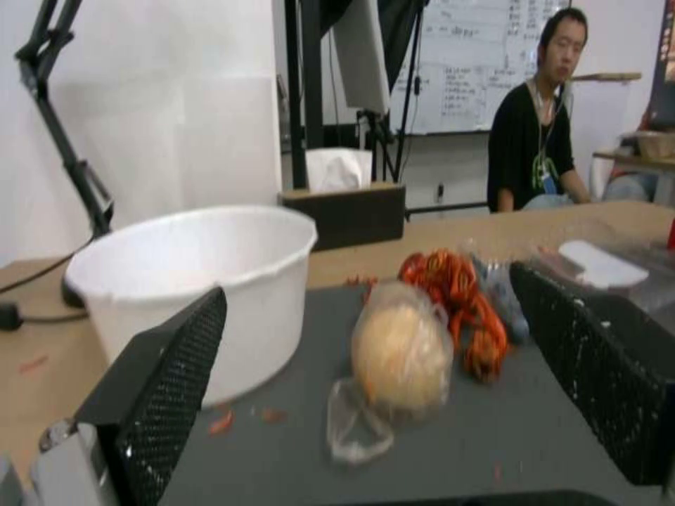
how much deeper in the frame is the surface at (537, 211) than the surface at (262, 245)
38.0 cm.
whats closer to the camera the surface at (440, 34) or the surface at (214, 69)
The surface at (214, 69).
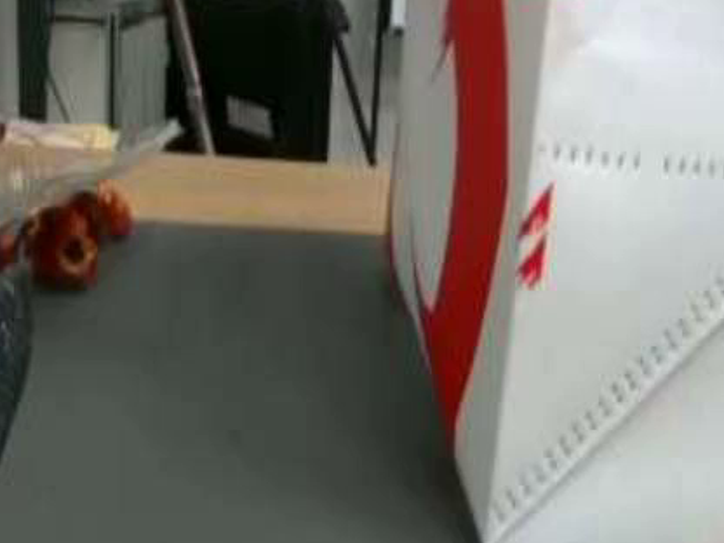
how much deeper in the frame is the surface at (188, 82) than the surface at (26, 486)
219.9 cm.
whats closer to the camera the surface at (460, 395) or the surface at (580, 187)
The surface at (580, 187).
